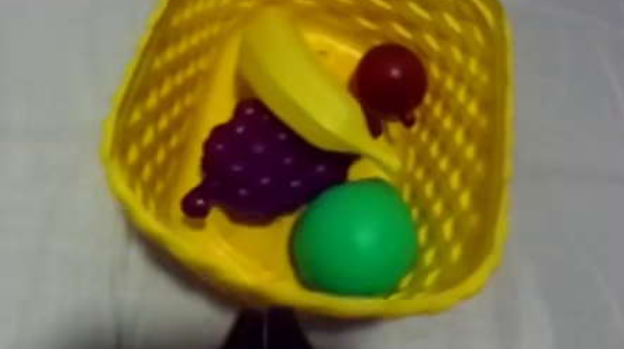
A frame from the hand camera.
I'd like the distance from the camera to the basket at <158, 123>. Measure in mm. 259 millimetres
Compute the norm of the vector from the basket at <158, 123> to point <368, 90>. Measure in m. 0.133 metres
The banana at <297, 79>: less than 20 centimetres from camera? Nope
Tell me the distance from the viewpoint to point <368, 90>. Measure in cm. 33.0 centimetres
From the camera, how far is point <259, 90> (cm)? 27.7 centimetres
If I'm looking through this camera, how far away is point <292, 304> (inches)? 7.9 inches
